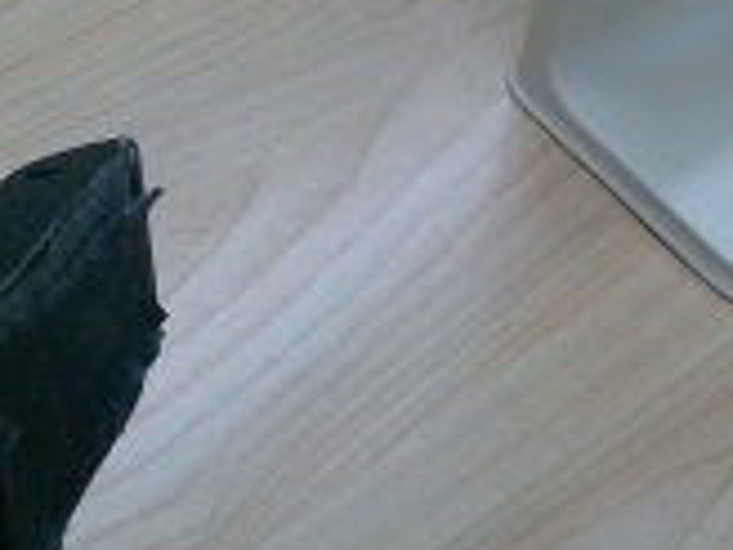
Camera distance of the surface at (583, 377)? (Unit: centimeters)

23.1 cm

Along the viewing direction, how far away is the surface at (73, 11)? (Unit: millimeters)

285 mm

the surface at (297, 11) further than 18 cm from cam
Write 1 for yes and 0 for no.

1

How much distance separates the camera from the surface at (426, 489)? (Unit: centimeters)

21.7 cm

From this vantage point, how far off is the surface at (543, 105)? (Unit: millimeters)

265 mm

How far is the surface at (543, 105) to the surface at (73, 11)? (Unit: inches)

5.5 in

